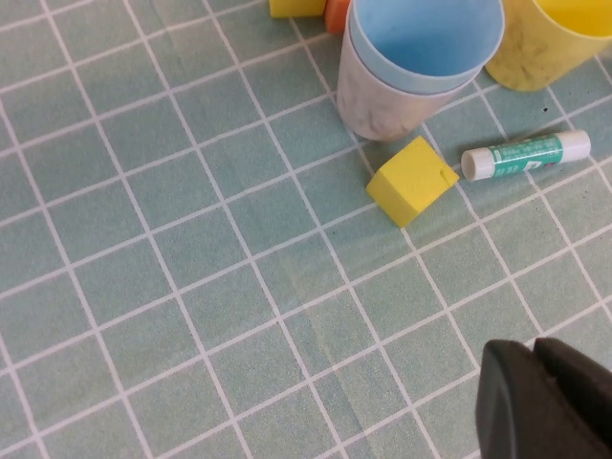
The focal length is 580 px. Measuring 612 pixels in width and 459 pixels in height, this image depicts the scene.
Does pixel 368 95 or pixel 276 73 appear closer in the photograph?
pixel 368 95

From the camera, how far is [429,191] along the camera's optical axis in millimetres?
334

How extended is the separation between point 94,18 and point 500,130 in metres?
0.275

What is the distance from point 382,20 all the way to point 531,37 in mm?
89

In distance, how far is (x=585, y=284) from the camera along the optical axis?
0.371m

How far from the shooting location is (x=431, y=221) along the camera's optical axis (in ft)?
1.206

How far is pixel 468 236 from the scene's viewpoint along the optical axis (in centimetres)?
36.8

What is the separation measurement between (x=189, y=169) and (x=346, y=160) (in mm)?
98

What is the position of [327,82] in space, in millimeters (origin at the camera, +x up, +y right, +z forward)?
(102, 13, 384)

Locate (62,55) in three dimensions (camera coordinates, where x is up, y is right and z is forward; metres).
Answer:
(0.113, -0.153, 0.366)

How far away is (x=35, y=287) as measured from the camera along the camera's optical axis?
327 mm

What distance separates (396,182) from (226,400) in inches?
6.14

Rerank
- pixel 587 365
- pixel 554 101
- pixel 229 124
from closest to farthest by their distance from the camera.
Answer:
pixel 587 365 → pixel 229 124 → pixel 554 101

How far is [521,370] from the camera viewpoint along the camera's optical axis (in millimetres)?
99

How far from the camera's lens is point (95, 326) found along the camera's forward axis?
325 millimetres

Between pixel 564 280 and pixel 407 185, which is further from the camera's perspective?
pixel 564 280

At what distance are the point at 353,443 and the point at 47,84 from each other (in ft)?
0.923

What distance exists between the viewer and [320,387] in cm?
33.3

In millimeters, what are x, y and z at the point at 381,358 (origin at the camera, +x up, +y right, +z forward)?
(-71, 43, 341)

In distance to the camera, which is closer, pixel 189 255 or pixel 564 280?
pixel 189 255

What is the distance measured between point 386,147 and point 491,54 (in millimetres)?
106

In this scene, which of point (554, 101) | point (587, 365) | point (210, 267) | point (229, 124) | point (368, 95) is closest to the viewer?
point (587, 365)

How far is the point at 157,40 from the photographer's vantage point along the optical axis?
1.237 feet
